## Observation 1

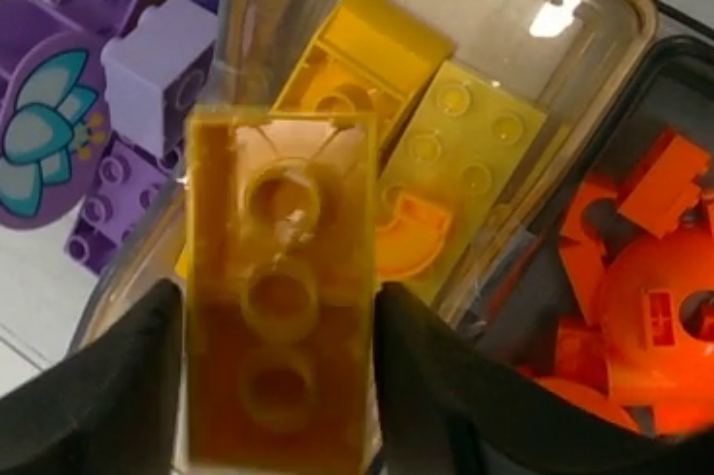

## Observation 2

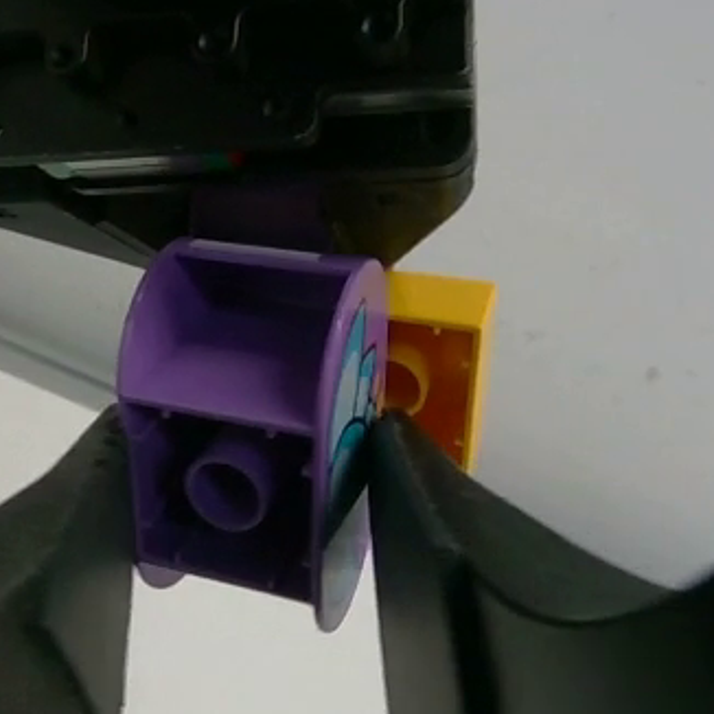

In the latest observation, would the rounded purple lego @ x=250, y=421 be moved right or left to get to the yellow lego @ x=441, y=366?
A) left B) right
B
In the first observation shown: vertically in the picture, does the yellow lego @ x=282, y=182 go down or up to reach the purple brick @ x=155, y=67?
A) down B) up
B
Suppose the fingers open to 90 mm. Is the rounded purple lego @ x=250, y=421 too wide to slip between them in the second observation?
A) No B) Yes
A
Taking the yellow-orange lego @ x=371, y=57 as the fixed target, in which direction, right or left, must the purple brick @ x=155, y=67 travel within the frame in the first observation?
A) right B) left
A
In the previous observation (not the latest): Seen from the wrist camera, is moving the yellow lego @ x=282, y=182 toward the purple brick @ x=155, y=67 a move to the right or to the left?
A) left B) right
A
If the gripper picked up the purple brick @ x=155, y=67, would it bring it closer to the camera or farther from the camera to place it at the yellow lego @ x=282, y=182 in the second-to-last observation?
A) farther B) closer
B
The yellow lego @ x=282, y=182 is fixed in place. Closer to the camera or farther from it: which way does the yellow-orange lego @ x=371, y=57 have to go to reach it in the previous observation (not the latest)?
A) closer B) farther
A
